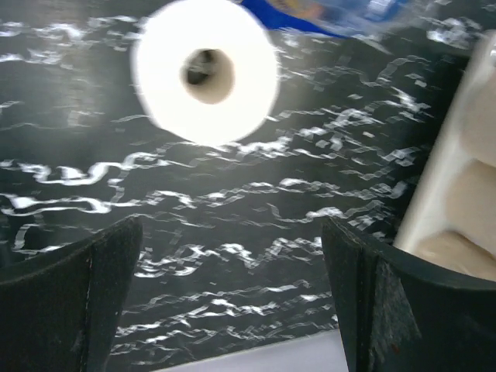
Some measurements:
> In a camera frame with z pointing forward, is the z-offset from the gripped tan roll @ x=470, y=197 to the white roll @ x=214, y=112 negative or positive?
Negative.
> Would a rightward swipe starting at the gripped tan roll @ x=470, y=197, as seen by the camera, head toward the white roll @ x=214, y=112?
No.
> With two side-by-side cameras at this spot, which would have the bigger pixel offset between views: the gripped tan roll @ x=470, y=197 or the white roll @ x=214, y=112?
The white roll.
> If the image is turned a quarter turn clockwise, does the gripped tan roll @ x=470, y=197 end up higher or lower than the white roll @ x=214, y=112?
Lower.
